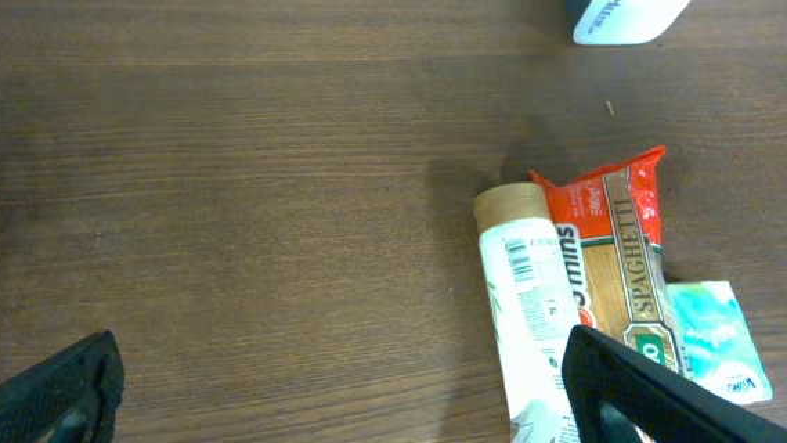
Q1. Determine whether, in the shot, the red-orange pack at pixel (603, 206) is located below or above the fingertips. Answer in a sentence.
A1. The red-orange pack at pixel (603, 206) appears above the fingertips in the shot.

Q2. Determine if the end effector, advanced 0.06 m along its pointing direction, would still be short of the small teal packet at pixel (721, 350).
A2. yes

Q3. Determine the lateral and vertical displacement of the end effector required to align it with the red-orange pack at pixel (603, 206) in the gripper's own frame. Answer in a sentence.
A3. In the gripper frame, pointing the fingers straight at the red-orange pack at pixel (603, 206) calls for a shift of 0.169 m right and 0.064 m down.

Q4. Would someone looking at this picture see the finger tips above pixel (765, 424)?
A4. Yes.

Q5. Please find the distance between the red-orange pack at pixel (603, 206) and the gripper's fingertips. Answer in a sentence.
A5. The gap is 0.262 m.

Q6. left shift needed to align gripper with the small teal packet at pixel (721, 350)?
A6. no

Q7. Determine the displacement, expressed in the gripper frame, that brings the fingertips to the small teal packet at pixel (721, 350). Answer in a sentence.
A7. It's 0.240 m right, 0.142 m down and 0.141 m forward.

